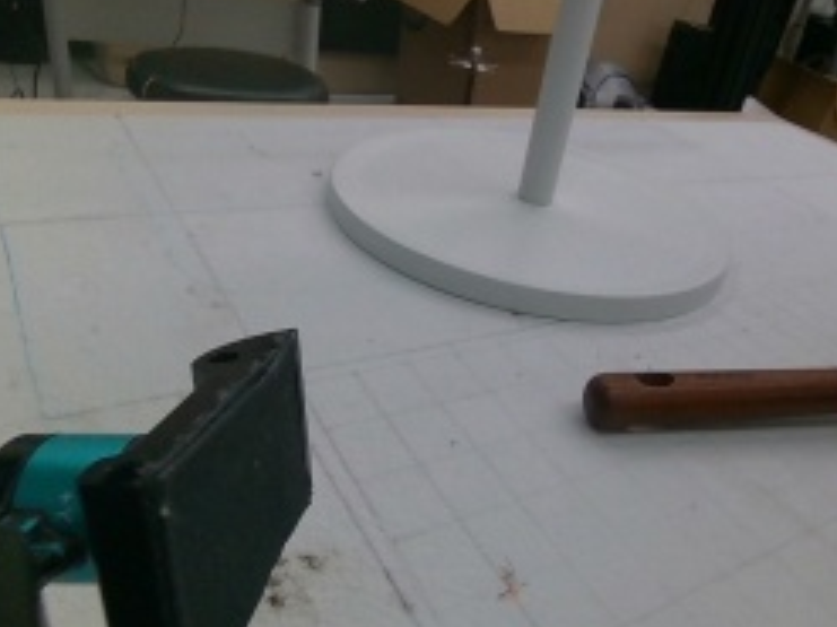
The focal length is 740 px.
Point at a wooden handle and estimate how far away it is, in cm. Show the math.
Location: (720, 398)
Opposite edges: (726, 370), (727, 425)
Apparent span = √((727 − 726)² + (425 − 370)²) = 55 px
Physical span ≈ 1.9 cm
Depth = focal length × physical span / apparent span = 740 × 1.9 / 55 = 25.6 cm
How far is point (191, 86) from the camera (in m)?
1.117
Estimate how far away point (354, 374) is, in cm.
24.9
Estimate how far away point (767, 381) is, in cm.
26.3
